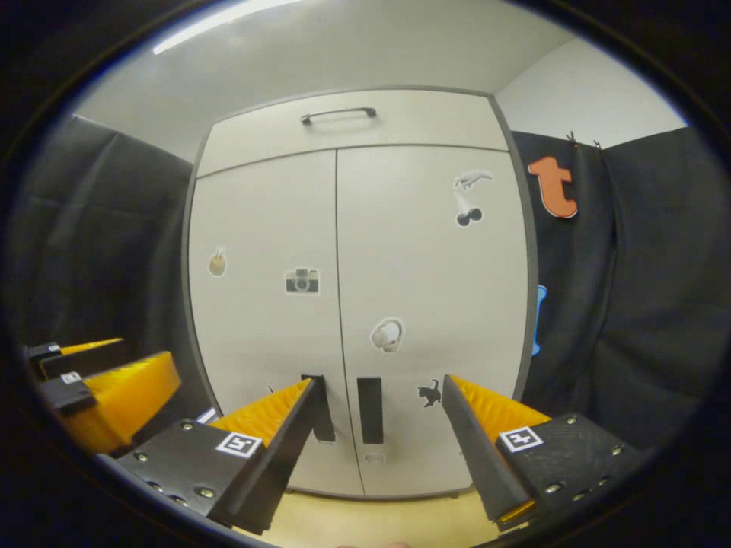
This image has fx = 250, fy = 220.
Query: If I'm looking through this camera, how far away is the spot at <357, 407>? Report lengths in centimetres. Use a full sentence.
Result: The z-distance from the camera to the spot at <357, 407> is 29.7cm.
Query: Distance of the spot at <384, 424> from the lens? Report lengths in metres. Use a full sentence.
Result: The depth of the spot at <384, 424> is 0.293m.
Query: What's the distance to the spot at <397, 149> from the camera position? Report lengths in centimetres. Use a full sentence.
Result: In camera coordinates, the spot at <397, 149> has a depth of 30.4cm.
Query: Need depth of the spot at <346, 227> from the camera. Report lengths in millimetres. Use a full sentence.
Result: Seen from the camera, the spot at <346, 227> lies at a depth of 304mm.
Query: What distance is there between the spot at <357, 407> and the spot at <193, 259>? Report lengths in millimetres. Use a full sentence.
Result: In the real scene, the spot at <357, 407> and the spot at <193, 259> are separated by 354mm, point to point.
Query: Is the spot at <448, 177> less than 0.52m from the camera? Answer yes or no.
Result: Yes.
